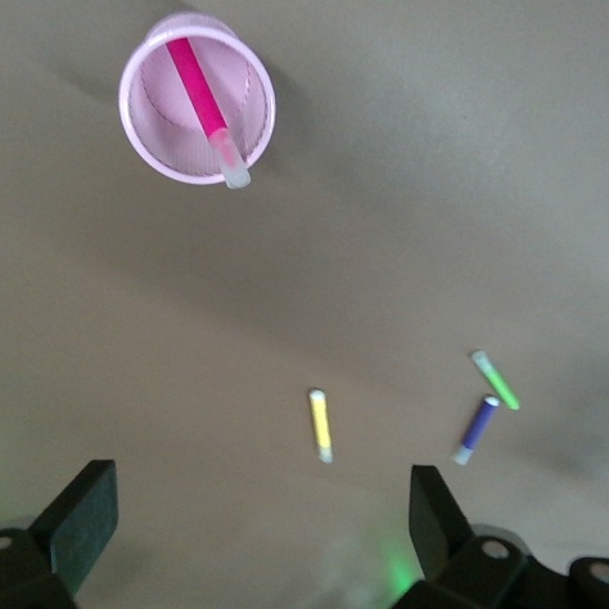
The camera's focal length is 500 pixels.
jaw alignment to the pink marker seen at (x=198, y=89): left: 5.1 cm, then up: 18.7 cm
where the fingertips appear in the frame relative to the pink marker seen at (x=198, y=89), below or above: below
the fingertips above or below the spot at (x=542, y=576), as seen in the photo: above
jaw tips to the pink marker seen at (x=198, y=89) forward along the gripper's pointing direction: 16.9 cm
